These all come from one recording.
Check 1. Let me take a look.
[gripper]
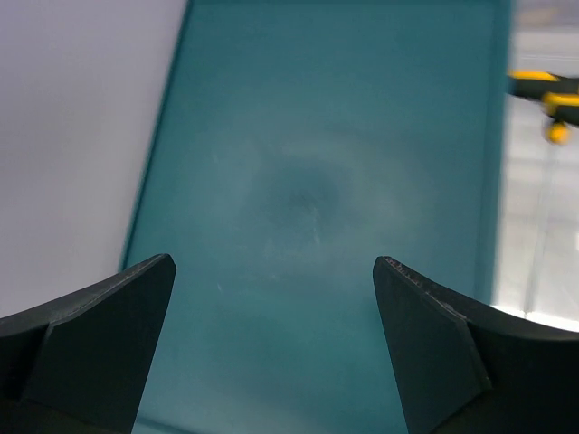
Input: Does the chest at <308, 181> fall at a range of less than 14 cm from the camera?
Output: No.
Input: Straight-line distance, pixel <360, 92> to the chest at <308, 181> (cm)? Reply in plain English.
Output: Around 6.9 cm.
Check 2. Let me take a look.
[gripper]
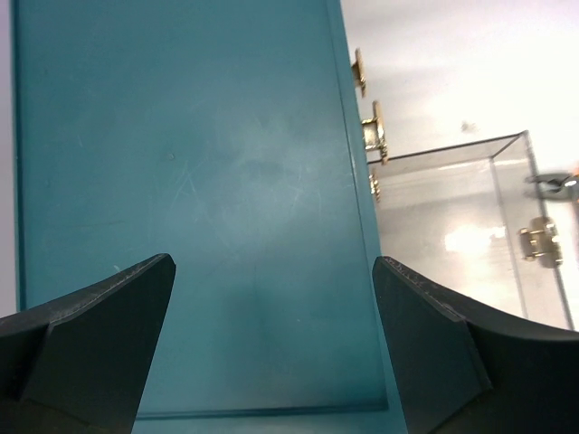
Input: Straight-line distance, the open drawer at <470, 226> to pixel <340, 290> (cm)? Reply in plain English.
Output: ~26.4 cm
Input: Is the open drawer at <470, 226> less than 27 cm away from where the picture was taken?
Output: No.
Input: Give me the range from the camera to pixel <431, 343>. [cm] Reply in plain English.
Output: I'd say 9.2 cm.
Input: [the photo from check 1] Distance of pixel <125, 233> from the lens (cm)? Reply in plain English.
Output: It's 24.5 cm away.
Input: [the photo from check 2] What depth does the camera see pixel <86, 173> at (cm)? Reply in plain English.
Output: About 22.8 cm.
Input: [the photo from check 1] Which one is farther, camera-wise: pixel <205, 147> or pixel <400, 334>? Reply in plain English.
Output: Pixel <205, 147> is deeper.
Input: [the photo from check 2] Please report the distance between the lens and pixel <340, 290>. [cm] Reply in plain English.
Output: Approximately 18.2 cm.
